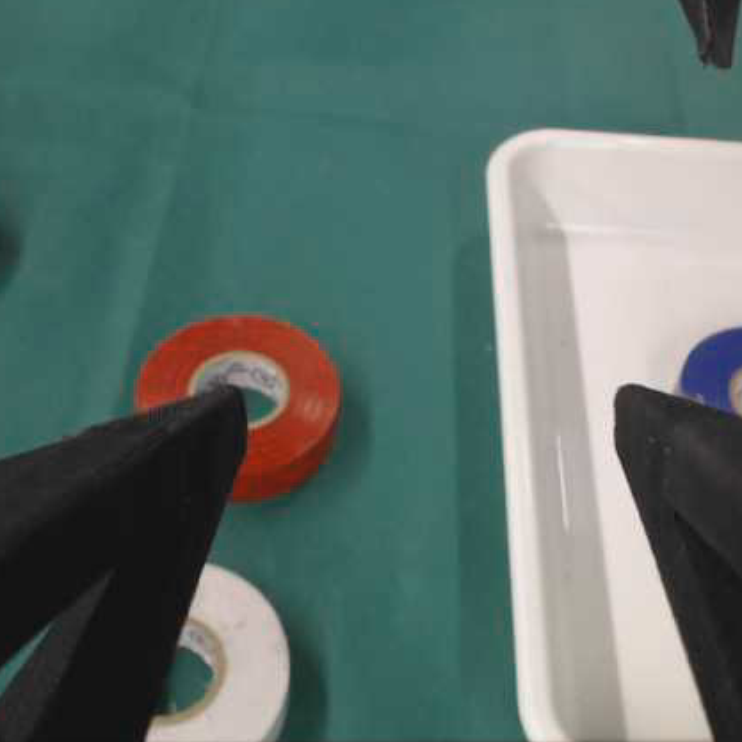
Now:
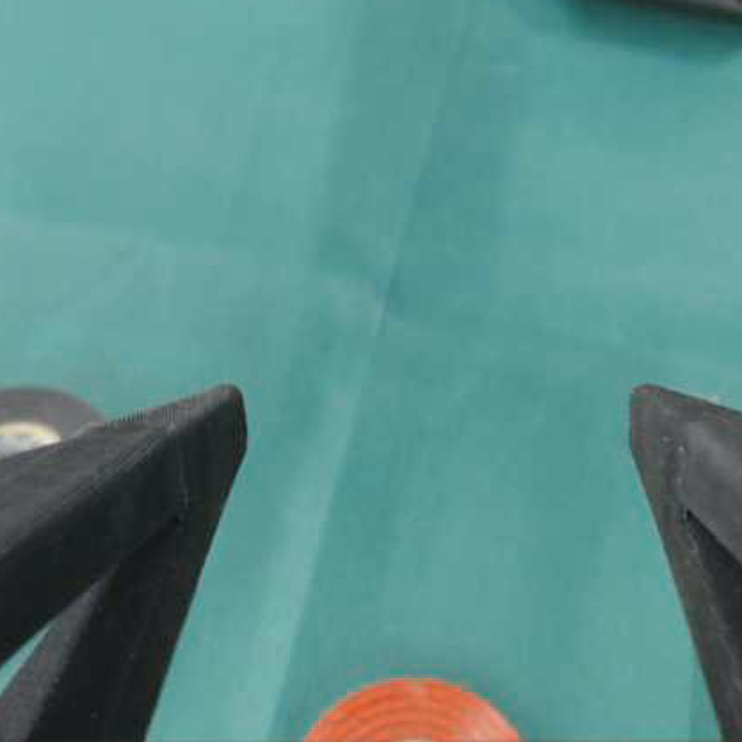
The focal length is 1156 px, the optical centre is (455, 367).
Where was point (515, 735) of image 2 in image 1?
[314, 344]
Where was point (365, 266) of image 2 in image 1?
[173, 82]
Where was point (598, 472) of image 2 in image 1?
[372, 197]
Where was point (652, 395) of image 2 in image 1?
on the gripper
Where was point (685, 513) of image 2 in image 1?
on the gripper
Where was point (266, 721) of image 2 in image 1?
[120, 368]
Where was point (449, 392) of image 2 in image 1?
[248, 156]
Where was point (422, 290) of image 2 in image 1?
[221, 95]
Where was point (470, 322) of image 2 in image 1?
[262, 112]
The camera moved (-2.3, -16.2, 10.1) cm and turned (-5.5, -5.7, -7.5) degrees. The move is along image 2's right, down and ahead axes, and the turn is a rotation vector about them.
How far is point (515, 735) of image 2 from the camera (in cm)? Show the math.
Same point in image 1: (314, 344)
Lens distortion: small
With the camera's turn undone = (314, 344) rotated by (5.5, 5.7, 7.5) degrees = (440, 222)
Disparity in y = 222 - 735 = -513 px
Pixels from centre = 222 - 367 = -145 px
Depth = (focal length * move down - pixels from centre * move ahead) / disparity = (1156 * (-16.2) - (-145) * 10.1) / (-513) = (-18727.2 - (-1464.5)) / (-513) = -17262.7 / (-513) = 33.7 cm
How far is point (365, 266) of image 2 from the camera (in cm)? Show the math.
Same point in image 1: (173, 82)
Lens distortion: small
With the camera's turn undone = (173, 82) rotated by (5.5, 5.7, 7.5) degrees = (333, -60)
Disparity in y = -60 - 266 = -326 px
Pixels from centre = -60 - 367 = -427 px
Depth = (focal length * move down - pixels from centre * move ahead) / disparity = (1156 * (-16.2) - (-427) * 10.1) / (-326) = (-18727.2 - (-4312.7)) / (-326) = -14414.5 / (-326) = 44.2 cm
